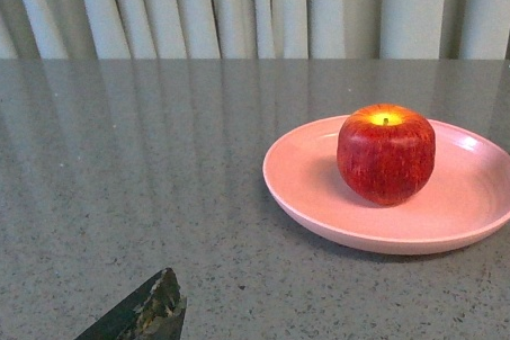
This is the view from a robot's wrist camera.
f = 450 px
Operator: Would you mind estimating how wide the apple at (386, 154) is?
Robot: 0.068 m or so.
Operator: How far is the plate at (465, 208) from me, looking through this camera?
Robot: The camera is 0.331 m from the plate at (465, 208).
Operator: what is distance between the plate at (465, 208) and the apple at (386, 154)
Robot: Roughly 0.080 m.
